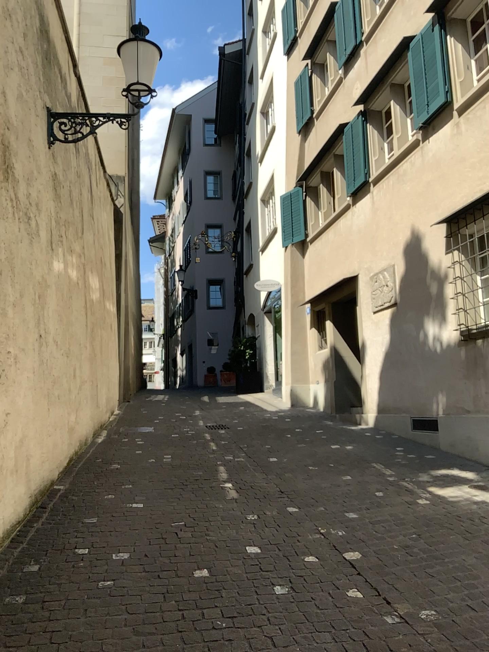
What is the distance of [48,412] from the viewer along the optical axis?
4.70 m

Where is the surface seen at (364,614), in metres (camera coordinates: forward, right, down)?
(2.89, 0.63, 1.54)

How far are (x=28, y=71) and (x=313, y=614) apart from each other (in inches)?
188

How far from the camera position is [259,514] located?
4.41 m

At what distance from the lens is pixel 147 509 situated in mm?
4473

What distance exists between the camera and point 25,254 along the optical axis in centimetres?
439

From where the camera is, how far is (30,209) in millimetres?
4520

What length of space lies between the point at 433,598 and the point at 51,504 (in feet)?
9.86

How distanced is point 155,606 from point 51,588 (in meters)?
0.65

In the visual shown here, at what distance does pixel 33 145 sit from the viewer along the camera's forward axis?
4688mm

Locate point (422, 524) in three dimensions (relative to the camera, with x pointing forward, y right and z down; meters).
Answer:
(4.16, 1.35, 1.53)

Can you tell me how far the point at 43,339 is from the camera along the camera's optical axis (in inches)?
185

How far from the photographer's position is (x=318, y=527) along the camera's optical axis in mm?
4141

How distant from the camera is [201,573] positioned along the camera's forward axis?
3324 mm

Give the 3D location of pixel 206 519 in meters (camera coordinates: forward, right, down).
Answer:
(4.28, -0.31, 1.53)
